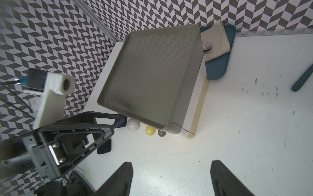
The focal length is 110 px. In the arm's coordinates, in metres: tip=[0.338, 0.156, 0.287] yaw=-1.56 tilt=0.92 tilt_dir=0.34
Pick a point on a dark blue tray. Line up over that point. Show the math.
Dark blue tray: at (220, 67)
Going straight down, the gripper lands at: (199, 155)
Error right in the picture ≈ 0.098 m
Error up in the picture ≈ 0.267 m
Picture right, in the arm's axes = (cos(yaw), sin(yaw)) = (cos(-1.56), sin(-1.56)) = (0.011, -1.000)
Picture up, in the arm's axes = (-sin(yaw), cos(yaw)) = (1.000, 0.011)
Move = error right × picture right + error up × picture up = 0.098 × (0.011, -1.000) + 0.267 × (1.000, 0.011) = (0.268, -0.095) m
Target = tip + move = (0.338, 0.156) + (0.268, -0.095) = (0.606, 0.061) m
Distance to move = √(0.268² + (-0.095)²) = 0.284 m
Lined up before the move (within 0.02 m)? 0.284 ≥ 0.02, so no
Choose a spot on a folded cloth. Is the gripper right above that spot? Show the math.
Folded cloth: at (214, 43)
Going straight down, the gripper lands at: (199, 155)
Error right in the picture ≈ 0.095 m
Error up in the picture ≈ 0.355 m
Picture right, in the arm's axes = (cos(yaw), sin(yaw)) = (cos(-1.56), sin(-1.56)) = (0.011, -1.000)
Picture up, in the arm's axes = (-sin(yaw), cos(yaw)) = (1.000, 0.011)
Move = error right × picture right + error up × picture up = 0.095 × (0.011, -1.000) + 0.355 × (1.000, 0.011) = (0.356, -0.091) m
Target = tip + move = (0.338, 0.156) + (0.356, -0.091) = (0.694, 0.065) m
Distance to move = √(0.356² + (-0.091)²) = 0.367 m
Lined up (within 0.02 m)? 0.367 ≥ 0.02, so no
